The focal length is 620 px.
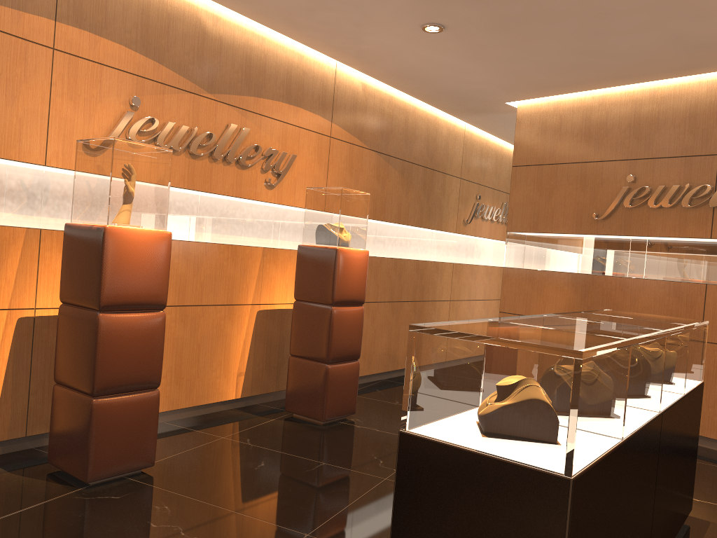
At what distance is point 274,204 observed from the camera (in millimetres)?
5649

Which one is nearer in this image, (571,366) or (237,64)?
(571,366)

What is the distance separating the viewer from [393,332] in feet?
24.2

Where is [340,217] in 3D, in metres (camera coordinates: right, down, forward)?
(-0.15, -0.43, 5.18)

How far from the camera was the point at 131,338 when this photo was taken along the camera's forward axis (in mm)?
3644

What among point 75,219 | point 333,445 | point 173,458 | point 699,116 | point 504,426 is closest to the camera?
point 504,426

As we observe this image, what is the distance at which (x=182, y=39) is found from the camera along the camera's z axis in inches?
186

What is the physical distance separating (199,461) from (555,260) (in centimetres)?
426

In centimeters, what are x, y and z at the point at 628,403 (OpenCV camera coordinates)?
(100, 50, 230)

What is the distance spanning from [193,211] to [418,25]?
7.63 feet

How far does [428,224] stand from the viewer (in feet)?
25.7

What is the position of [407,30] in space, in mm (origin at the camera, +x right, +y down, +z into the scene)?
(403, -1948, 5073)

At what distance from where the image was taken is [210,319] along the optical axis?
5151 millimetres

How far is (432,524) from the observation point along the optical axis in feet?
6.82

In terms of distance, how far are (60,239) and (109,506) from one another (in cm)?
176

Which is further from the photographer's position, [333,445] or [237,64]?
[237,64]

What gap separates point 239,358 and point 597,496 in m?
3.87

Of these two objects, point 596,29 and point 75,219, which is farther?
point 596,29

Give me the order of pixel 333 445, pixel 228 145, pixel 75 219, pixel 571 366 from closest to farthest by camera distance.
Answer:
pixel 571 366 → pixel 75 219 → pixel 333 445 → pixel 228 145

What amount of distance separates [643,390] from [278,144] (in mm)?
3980

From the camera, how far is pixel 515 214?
7.01 meters

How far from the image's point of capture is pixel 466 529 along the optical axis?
6.57 feet

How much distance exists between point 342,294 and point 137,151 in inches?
84.9
